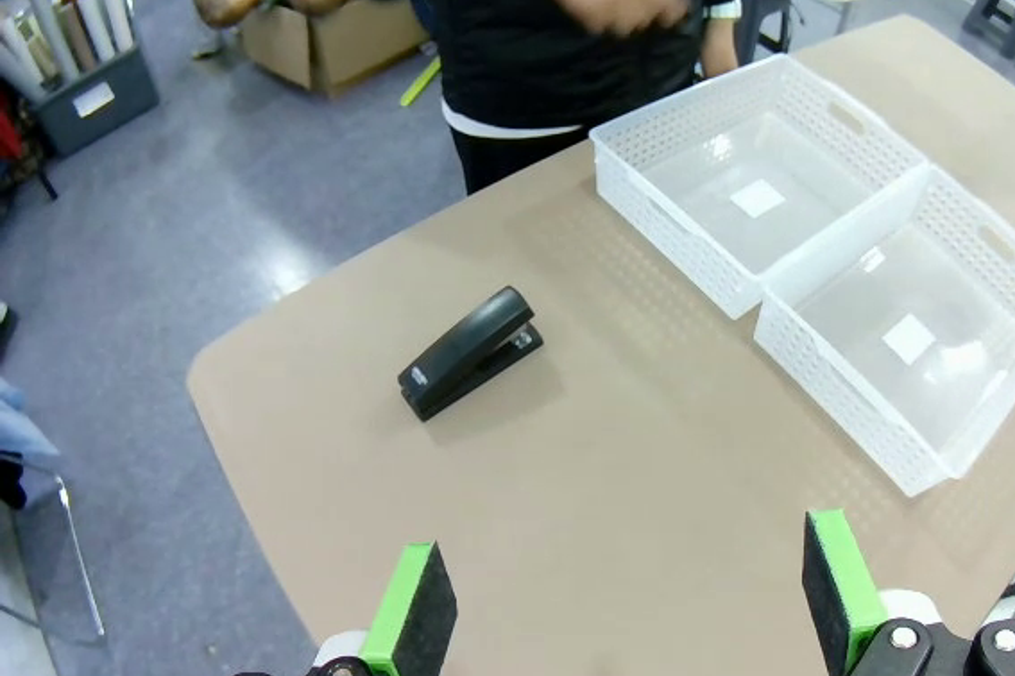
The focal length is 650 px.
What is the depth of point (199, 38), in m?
2.40
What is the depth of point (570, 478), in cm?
47.7
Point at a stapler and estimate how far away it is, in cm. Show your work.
Pixel: (469, 354)
Endpoints: (403, 394), (532, 310)
Size in pixels = √((532 − 403)² + (394 − 310)²) = 154 px
True size ≈ 11.5 cm
Distance from the camera = focal length × true size ÷ size in pixels = 650 × 11.5 ÷ 154 = 48.5 cm
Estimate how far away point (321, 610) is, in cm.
41.3
